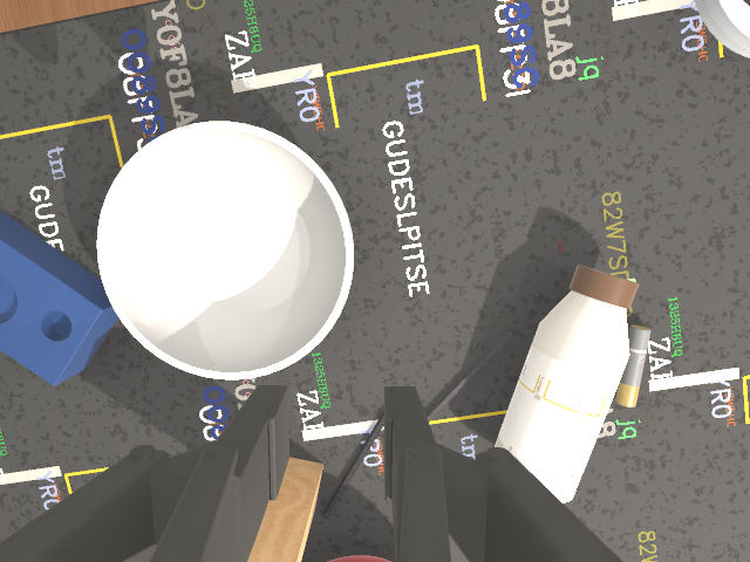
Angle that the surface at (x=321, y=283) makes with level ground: 45 deg
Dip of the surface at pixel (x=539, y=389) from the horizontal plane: 50 deg
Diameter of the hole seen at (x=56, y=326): 17 mm
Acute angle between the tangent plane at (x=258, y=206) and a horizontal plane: 0 deg
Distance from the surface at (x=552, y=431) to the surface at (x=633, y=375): 65 mm
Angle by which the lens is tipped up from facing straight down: 9 deg
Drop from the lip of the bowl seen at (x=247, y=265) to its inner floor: 36 mm
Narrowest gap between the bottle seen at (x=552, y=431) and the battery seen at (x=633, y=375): 12 mm
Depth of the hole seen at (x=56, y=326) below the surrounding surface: 9 mm
